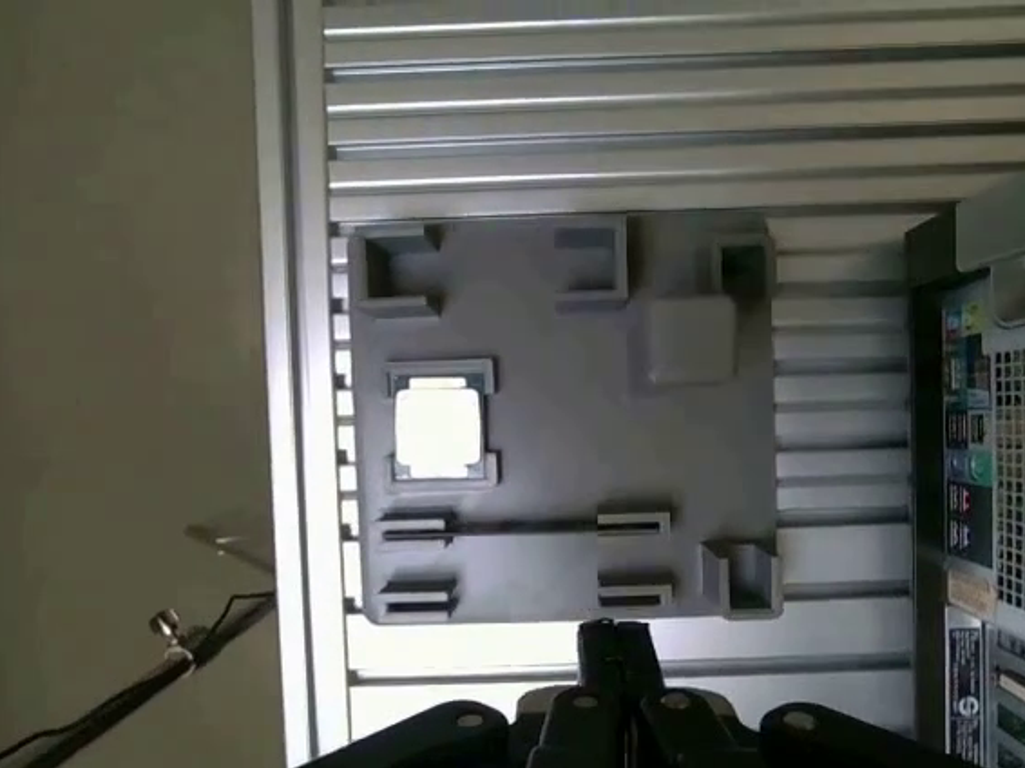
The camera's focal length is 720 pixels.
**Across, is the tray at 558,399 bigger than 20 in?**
no

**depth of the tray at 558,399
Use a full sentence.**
Looking through the camera, the tray at 558,399 is about 14.4 in away.

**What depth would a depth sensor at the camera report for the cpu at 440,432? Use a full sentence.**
The image puts the cpu at 440,432 at a depth of 13.9 in.

